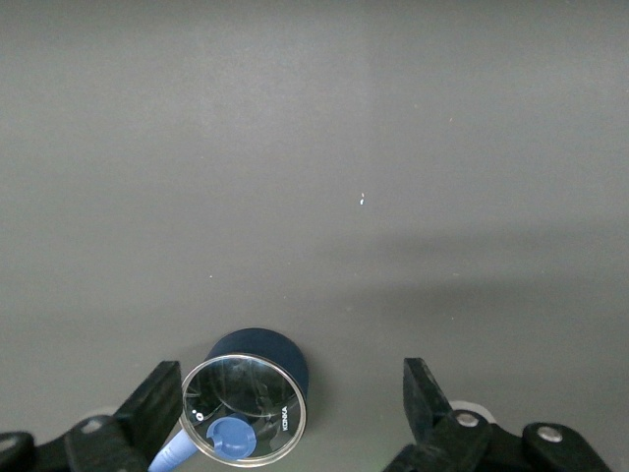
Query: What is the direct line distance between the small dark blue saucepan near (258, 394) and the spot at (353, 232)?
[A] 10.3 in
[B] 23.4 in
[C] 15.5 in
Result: [A]
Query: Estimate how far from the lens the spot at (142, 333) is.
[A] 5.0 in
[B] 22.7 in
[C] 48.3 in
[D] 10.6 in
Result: [B]
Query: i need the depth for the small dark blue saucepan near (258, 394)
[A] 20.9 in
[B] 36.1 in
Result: [A]
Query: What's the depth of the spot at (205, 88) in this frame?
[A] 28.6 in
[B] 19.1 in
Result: [B]
